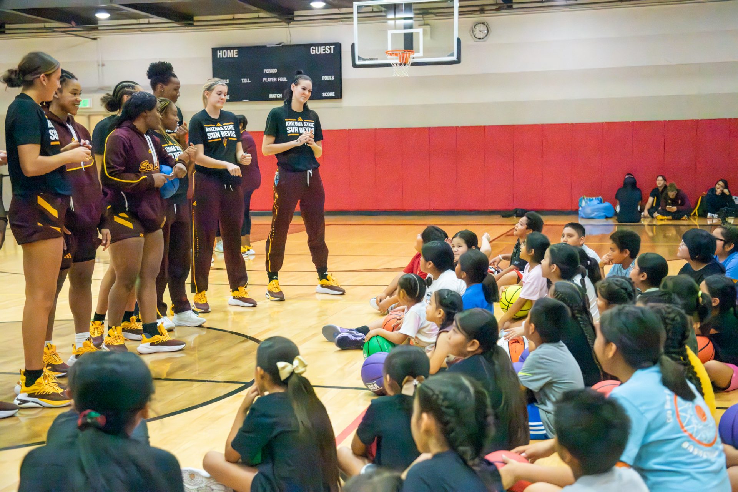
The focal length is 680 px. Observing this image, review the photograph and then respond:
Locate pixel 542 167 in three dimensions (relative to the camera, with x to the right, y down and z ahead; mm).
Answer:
(3663, -1656, 14273)

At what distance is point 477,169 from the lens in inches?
572

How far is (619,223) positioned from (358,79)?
6166mm

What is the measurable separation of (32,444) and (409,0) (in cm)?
863

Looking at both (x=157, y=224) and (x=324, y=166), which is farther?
(x=324, y=166)

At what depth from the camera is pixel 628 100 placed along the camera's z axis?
44.9 feet

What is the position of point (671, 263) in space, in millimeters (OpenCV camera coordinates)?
(3383, 200, 7574)

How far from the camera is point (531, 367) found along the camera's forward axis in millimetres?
2871

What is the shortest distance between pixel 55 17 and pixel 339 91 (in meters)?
5.89

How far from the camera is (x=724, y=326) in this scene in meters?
3.75

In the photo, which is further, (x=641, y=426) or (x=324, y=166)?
(x=324, y=166)

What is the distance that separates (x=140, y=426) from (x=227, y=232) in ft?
12.7

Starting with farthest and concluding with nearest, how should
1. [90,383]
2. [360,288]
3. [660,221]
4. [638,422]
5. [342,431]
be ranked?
[660,221], [360,288], [342,431], [638,422], [90,383]

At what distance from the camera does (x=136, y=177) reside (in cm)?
418

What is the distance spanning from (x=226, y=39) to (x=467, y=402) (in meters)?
14.5

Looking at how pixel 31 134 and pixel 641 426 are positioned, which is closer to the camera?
pixel 641 426

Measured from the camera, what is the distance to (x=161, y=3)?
12727 millimetres

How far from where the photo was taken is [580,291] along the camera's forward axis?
321cm

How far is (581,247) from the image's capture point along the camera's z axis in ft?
15.6

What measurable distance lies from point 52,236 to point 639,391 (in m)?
2.82

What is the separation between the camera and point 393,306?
5.40 metres

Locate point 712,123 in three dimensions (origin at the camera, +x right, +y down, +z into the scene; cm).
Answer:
(679, -242, 1339)

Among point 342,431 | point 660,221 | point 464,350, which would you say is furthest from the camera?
point 660,221
